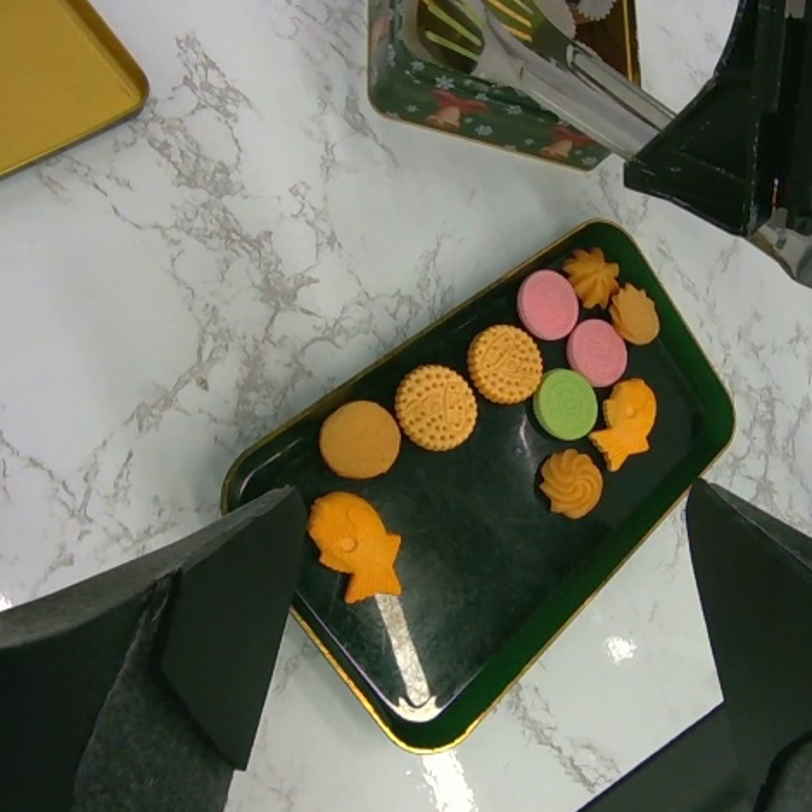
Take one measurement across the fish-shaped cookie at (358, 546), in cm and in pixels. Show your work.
Actual span: about 5.7 cm
Endpoints: (336, 492), (378, 594)
Span in pixels = sqrt((378 - 336)^2 + (594 - 492)^2) = 110 px
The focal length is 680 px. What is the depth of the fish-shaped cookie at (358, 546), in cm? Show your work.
Depth = focal length * actual span / span in pixels = 680 * 5.7 / 110 = 35.2 cm
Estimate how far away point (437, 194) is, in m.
0.418
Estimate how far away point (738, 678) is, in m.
0.118
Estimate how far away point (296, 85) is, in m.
0.386
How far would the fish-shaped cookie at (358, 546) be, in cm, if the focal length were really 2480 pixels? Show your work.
Depth = focal length * actual span / span in pixels = 2480 * 5.7 / 110 = 128.5 cm
